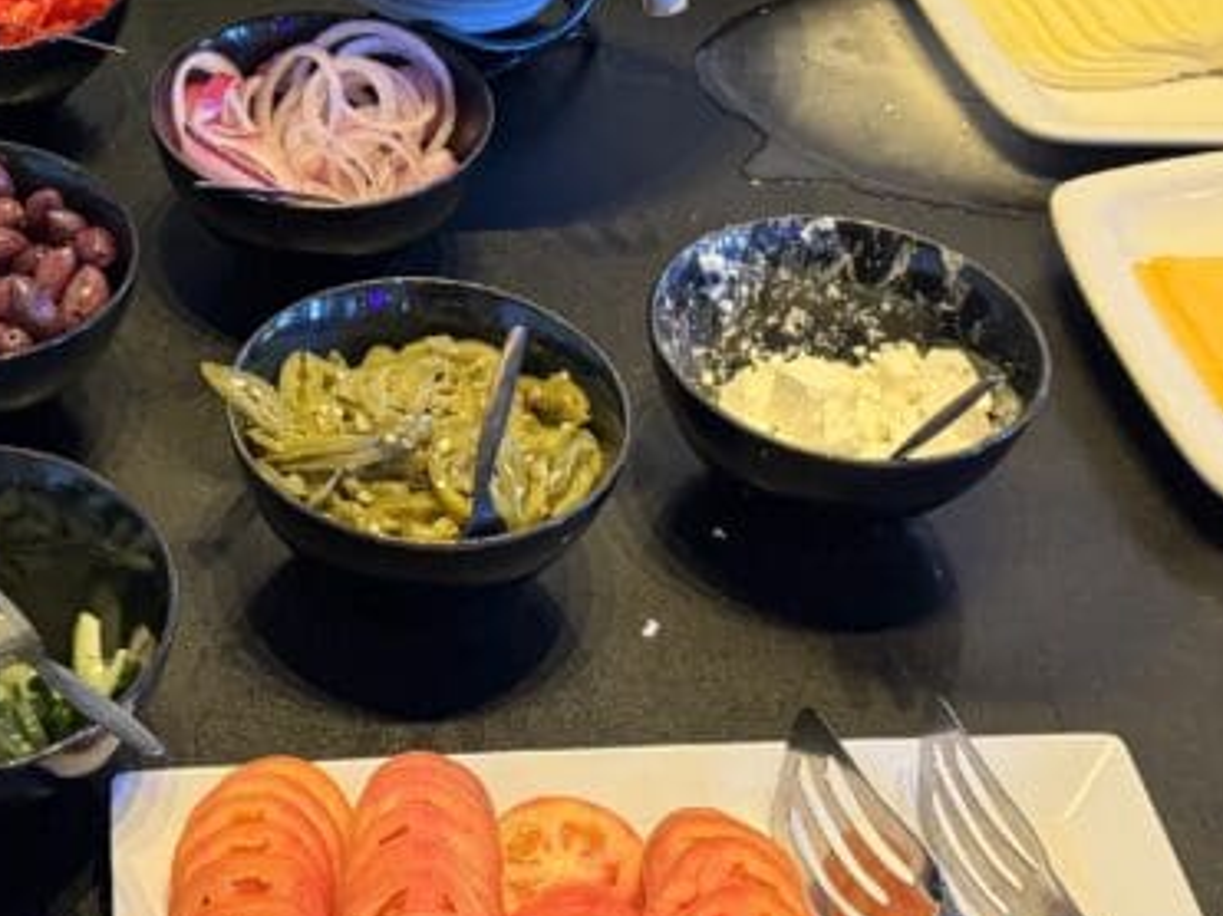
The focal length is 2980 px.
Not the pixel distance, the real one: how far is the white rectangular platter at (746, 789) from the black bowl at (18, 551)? around 0.264m
